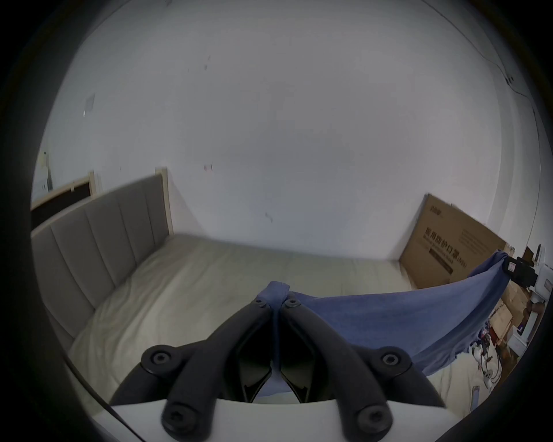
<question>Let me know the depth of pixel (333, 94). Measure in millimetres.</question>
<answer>562 millimetres</answer>
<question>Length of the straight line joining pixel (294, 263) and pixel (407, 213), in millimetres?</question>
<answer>732 millimetres</answer>
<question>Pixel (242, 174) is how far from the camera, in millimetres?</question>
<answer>746 millimetres</answer>
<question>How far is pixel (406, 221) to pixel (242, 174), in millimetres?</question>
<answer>973 millimetres</answer>
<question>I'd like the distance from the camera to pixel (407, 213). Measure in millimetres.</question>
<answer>764 millimetres</answer>
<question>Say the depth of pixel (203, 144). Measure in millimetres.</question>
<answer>690 millimetres</answer>
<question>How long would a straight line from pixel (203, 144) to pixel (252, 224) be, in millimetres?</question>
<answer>482 millimetres</answer>
